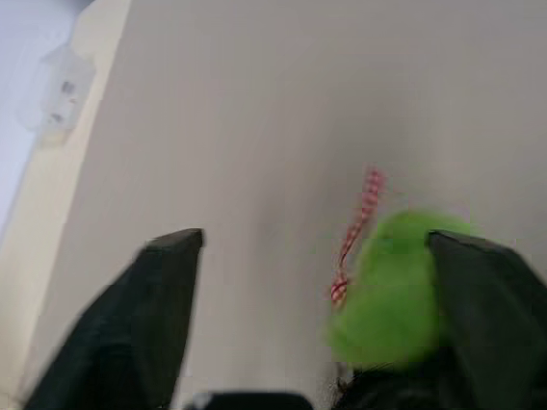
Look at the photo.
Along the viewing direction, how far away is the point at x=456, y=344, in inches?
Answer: Roughly 3.3 in.
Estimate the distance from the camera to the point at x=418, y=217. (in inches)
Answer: Roughly 4.6 in.
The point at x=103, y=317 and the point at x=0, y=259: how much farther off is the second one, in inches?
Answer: Roughly 19.4 in.
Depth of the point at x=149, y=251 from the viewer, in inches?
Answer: Roughly 3.1 in.
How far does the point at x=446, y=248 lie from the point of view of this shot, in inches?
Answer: Roughly 3.5 in.
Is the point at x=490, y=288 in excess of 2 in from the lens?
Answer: Yes.
